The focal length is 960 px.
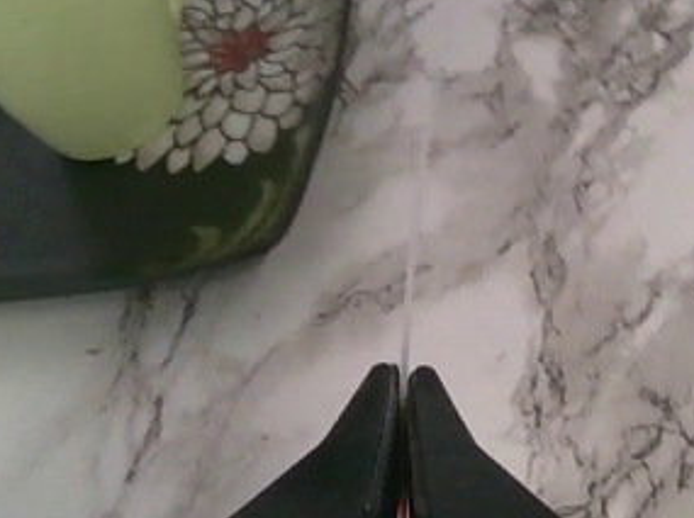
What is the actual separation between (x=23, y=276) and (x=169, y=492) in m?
0.11

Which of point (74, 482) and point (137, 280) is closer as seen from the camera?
point (74, 482)

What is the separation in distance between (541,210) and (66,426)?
16.8 cm

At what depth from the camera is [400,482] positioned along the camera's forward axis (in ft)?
0.33

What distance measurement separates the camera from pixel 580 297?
0.927 feet

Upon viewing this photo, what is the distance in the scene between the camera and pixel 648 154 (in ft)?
1.02

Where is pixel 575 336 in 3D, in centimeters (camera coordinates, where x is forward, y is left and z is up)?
(27.4, -6.7, -2.3)

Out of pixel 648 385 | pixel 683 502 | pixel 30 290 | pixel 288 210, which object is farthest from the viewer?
pixel 30 290

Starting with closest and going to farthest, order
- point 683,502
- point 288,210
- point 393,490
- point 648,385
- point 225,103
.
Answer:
point 393,490
point 683,502
point 648,385
point 288,210
point 225,103

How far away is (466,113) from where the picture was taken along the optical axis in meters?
0.35

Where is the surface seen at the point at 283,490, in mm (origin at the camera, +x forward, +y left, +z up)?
(96, 6, -23)

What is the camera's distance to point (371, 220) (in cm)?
33.0

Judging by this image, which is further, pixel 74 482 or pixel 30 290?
pixel 30 290

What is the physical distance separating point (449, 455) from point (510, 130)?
0.25m

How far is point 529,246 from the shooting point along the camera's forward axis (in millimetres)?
301

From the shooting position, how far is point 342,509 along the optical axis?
3.53 inches

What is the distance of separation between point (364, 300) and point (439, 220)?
3.9 centimetres

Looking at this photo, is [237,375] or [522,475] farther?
[237,375]

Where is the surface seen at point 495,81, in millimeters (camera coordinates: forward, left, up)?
(359, -57, 67)

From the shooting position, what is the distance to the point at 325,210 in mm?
340

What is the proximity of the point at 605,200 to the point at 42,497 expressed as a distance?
19.8 cm

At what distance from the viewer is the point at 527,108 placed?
1.129 feet

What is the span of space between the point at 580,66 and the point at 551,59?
0.01m
